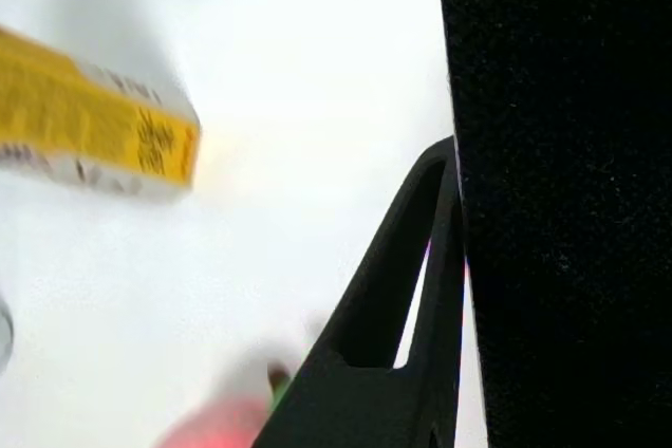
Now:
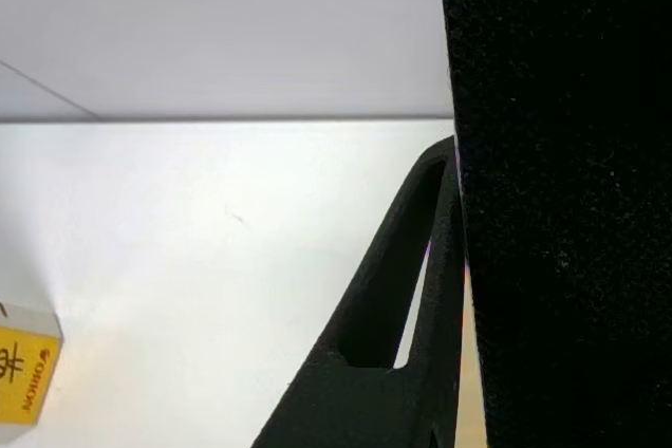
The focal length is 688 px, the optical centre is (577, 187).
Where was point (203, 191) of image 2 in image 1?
[291, 7]
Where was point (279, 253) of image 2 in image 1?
[355, 52]
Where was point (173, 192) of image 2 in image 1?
[267, 9]
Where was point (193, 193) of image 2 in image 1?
[283, 9]
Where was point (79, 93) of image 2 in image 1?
out of view
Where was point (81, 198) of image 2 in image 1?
[196, 17]
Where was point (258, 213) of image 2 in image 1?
[336, 22]
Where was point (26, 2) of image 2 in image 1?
out of view
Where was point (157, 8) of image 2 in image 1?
out of view
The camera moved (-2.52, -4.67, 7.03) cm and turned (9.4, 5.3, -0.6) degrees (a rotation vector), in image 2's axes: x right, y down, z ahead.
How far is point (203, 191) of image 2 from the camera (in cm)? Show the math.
Same point in image 1: (291, 7)
Lens distortion: small
With the camera's turn undone = (291, 7) rotated by (-9.4, -5.3, 0.6) degrees = (224, 115)
Shift in y = 115 - 191 = -76 px
Pixels from centre = 115 - 187 = -72 px
Depth = (focal length * move down - pixels from centre * move ahead) / shift = (688 * (-4.67) - (-72) * 7.03) / (-76) = (-3212.96 - (-506.16)) / (-76) = -2706.8 / (-76) = 35.6 cm
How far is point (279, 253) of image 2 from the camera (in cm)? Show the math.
Same point in image 1: (355, 52)
Lens distortion: small
With the camera's turn undone = (355, 52) rotated by (-9.4, -5.3, 0.6) degrees = (288, 161)
Shift in y = 161 - 253 = -92 px
Pixels from centre = 161 - 187 = -26 px
Depth = (focal length * move down - pixels from centre * move ahead) / shift = (688 * (-4.67) - (-26) * 7.03) / (-92) = (-3212.96 - (-182.78)) / (-92) = -3030.18 / (-92) = 32.9 cm
